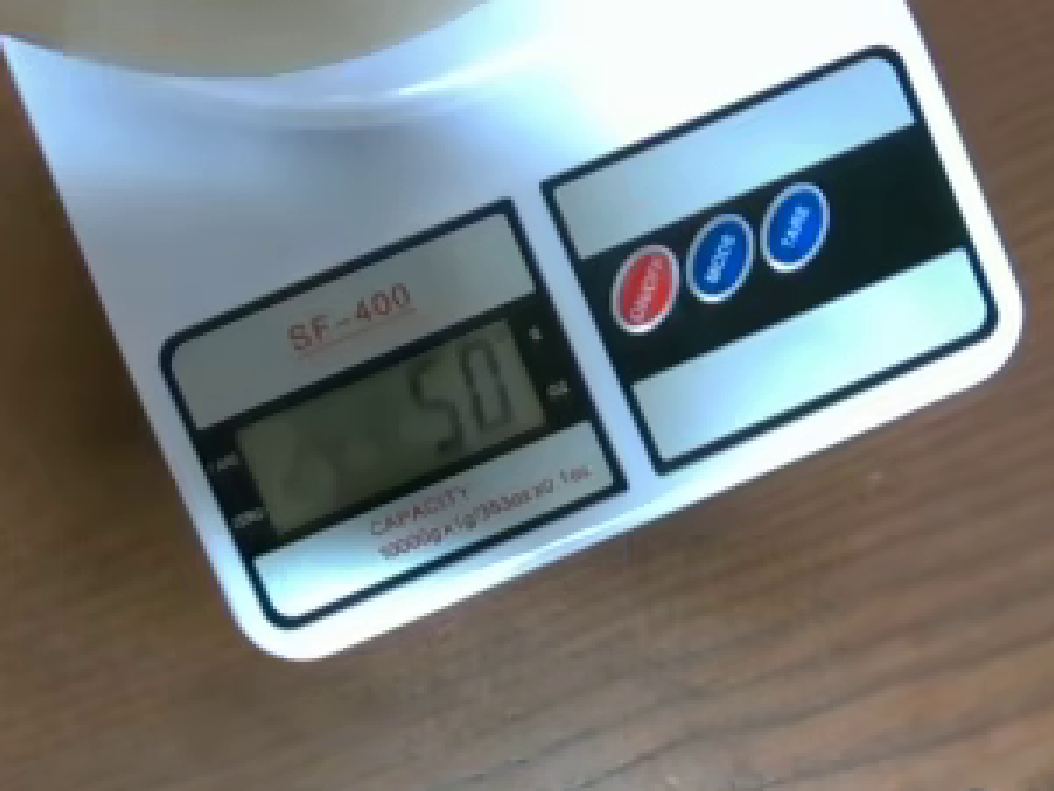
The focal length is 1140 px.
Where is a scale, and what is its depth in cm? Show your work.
Location: (551, 264)
Opposite edges: (126, 364), (925, 52)
Span in the image = √((925 - 126)² + (364 - 52)²) = 858 px
Actual span ≈ 15.0 cm
Depth = focal length · actual span / span in the image = 1140 · 15.0 / 858 = 19.9 cm
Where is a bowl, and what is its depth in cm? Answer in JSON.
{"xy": [285, 8], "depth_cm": 13.0}
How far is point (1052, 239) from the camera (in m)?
0.216
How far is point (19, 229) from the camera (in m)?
0.222
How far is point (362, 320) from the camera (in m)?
0.198
